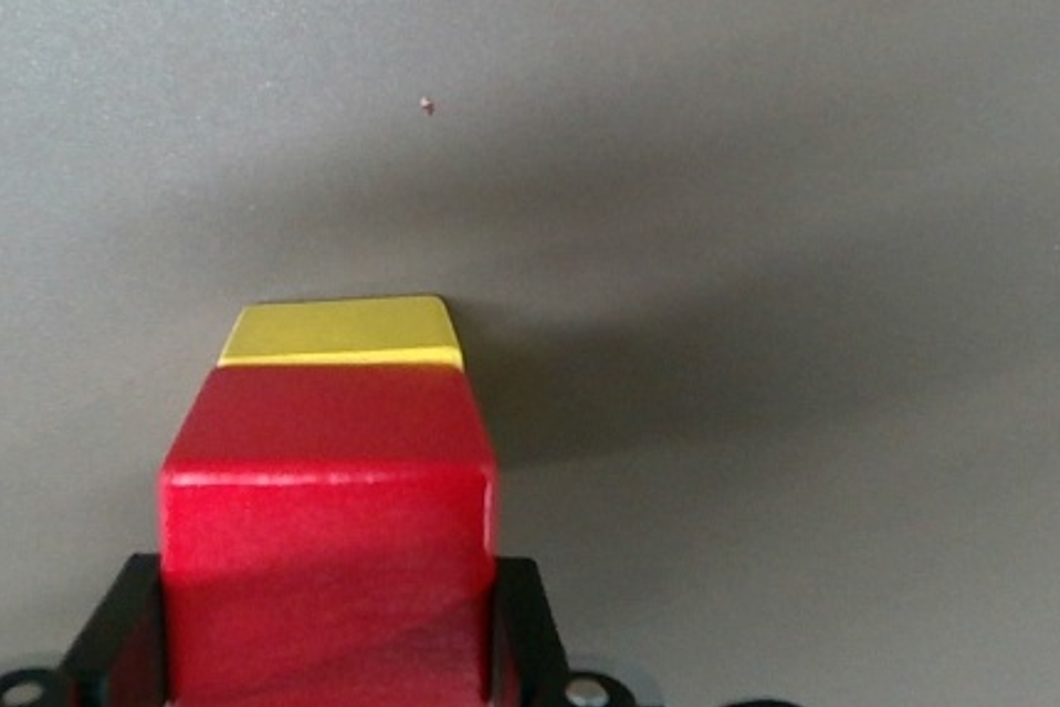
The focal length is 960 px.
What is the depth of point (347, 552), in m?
0.14
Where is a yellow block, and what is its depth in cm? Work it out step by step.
Position in the image: (337, 332)
Edges: (233, 330), (456, 332)
Size in the image = √((456 - 233)² + (332 - 330)²) = 223 px
Real size ≈ 5.0 cm
Distance = focal length · real size / size in the image = 960 · 5.0 / 223 = 21.5 cm
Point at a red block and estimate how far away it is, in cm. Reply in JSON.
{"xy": [327, 562], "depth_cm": 14.5}
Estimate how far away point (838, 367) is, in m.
0.25
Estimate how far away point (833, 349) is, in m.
0.24
